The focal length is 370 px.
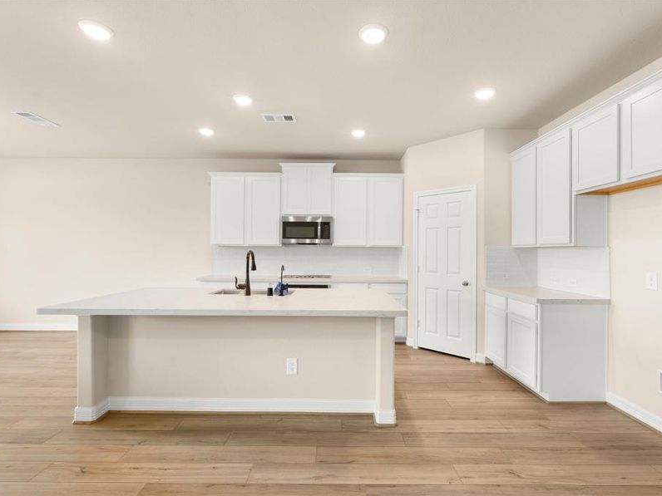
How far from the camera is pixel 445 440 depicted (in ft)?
8.19

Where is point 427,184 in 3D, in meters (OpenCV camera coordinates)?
(1.27, -0.83, 4.87)

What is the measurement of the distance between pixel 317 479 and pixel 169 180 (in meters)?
5.04

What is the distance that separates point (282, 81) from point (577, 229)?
2.81 metres

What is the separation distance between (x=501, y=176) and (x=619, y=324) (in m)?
1.96

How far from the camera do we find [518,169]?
13.2ft

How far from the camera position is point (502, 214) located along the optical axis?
4262 mm

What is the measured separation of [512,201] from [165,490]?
406 cm

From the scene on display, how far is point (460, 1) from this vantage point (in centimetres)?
210

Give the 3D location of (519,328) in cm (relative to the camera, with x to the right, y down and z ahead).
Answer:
(179, 77, 350)

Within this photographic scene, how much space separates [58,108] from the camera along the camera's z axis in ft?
12.6

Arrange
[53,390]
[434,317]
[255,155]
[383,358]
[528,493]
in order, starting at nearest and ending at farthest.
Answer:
[528,493] → [383,358] → [53,390] → [434,317] → [255,155]

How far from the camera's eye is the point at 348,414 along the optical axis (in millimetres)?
2880

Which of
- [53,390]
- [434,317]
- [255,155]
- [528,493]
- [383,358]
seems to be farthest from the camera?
[255,155]

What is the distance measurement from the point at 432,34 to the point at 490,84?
101 cm

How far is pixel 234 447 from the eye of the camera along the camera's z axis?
2.42 metres

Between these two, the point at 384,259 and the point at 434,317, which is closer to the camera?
the point at 434,317

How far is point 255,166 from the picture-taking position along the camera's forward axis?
19.1ft

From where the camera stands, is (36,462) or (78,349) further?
(78,349)

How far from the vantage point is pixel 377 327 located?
2.79 m

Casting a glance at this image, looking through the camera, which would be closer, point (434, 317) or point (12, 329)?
point (434, 317)

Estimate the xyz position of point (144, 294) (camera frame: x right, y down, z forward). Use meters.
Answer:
(-1.60, 0.40, 3.23)

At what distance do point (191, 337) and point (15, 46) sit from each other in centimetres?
240
